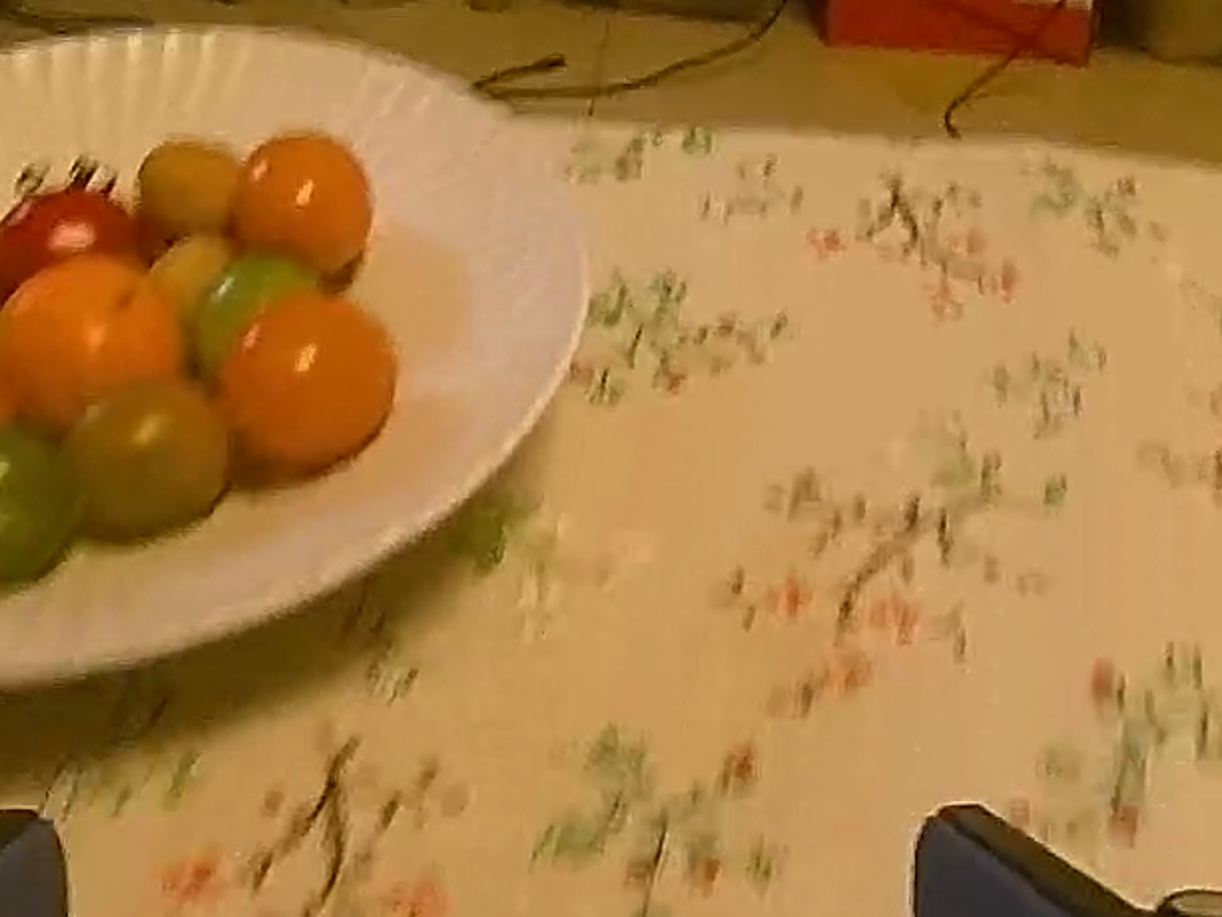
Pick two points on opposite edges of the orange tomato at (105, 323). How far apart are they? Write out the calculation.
Physical size ≈ 3.5 cm
Endpoints: (4, 375), (164, 294)
Apparent size = √((164 - 4)² + (375 - 294)²) = 179 px
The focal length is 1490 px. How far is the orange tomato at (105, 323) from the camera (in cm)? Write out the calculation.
Depth = focal length × physical size / apparent size = 1490 × 3.5 / 179 = 29.1 cm
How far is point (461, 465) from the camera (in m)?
0.24
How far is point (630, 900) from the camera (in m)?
0.22
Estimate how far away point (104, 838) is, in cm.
23.0
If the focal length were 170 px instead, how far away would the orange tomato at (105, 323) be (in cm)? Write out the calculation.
Depth = focal length × physical size / apparent size = 170 × 3.5 / 179 = 3.3 cm
